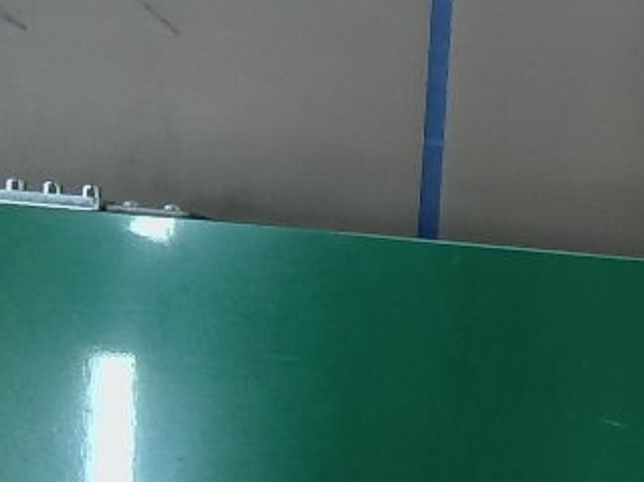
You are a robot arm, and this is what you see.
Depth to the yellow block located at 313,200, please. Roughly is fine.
no yellow block in view
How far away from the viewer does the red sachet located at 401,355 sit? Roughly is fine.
not in frame
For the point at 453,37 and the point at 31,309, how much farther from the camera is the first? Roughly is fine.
67 millimeters
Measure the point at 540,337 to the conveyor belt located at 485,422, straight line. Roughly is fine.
41 millimeters
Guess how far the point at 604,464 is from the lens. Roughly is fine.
366 millimeters
